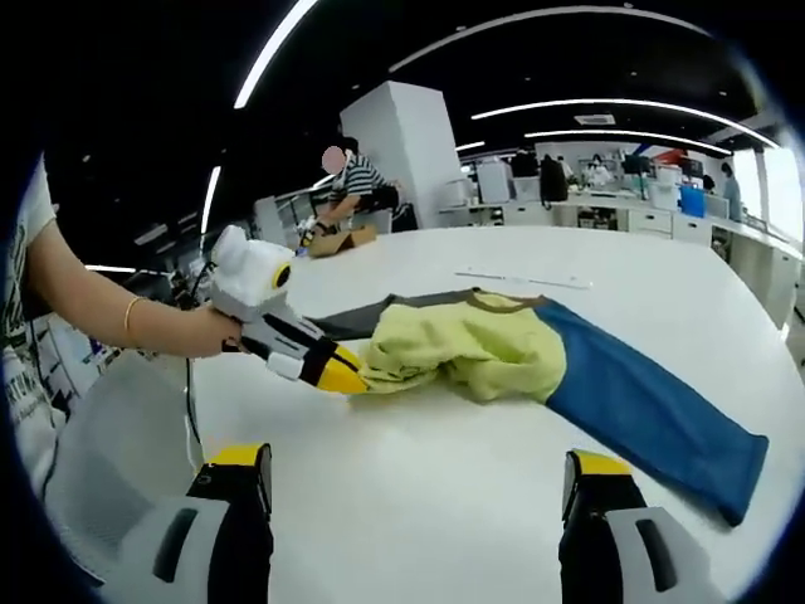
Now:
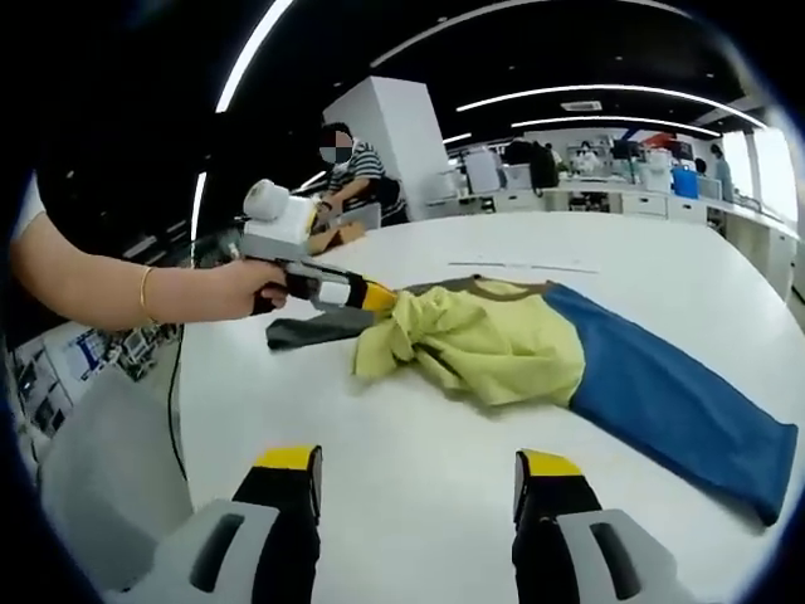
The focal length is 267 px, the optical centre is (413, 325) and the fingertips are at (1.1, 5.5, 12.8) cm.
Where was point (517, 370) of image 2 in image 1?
[505, 373]
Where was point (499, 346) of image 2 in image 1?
[491, 352]
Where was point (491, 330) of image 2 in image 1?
[485, 338]
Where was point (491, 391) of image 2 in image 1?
[481, 389]
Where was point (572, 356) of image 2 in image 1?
[555, 363]
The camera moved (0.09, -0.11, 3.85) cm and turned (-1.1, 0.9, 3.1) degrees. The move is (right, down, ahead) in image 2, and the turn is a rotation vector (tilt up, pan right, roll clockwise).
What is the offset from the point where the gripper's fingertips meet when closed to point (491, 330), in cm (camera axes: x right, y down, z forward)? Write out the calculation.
Same point in image 1: (485, 338)
Lens distortion: small
Without the rotation = (485, 338) rotated by (1.1, -0.9, -3.1) degrees = (481, 329)
Shift in x = 481 - 491 = -10 px
Pixels from centre = 481 - 413 = 68 px
Depth = (focal length · move right - pixels from centre · move ahead) / shift = (267 · 0.09 - 68 · 3.85) / (-10) = (24.03 - 261.8) / (-10) = -237.77 / (-10) = 23.8 cm
Right of the camera ≈ 7.2 cm
Down from the camera ≈ 0.4 cm
Offset = (right, down, depth) - fingertips = (7.2, 0.4, 23.8) - (1.1, 5.5, 12.8) = (6.1, -5.1, 11.0) cm
Is that point where the fingertips would close? no
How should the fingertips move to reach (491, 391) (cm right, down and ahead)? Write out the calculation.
Same point in image 1: (481, 389)
Lens distortion: small
Without the rotation = (481, 389) rotated by (1.1, -0.9, -3.1) degrees = (479, 380)
Shift in x = 479 - 491 = -12 px
Pixels from centre = 479 - 413 = 66 px
Depth = (focal length · move right - pixels from centre · move ahead) / shift = (267 · 0.09 - 66 · 3.85) / (-12) = (24.03 - 254.1) / (-12) = -230.07 / (-12) = 19.2 cm
Right of the camera ≈ 5.9 cm
Down from the camera ≈ 5.0 cm
Offset = (right, down, depth) - fingertips = (5.9, 5.0, 19.2) - (1.1, 5.5, 12.8) = (4.8, -0.5, 6.4) cm
Is that point where the fingertips would close? no
